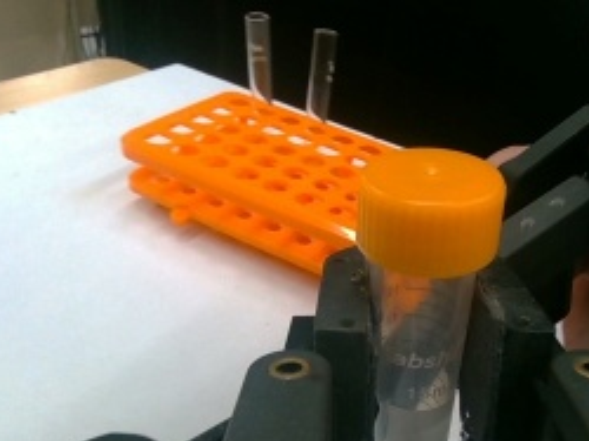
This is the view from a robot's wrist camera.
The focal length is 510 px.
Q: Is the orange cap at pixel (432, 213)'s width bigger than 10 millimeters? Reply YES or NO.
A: YES
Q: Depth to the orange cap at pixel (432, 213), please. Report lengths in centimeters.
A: 7.6 centimeters
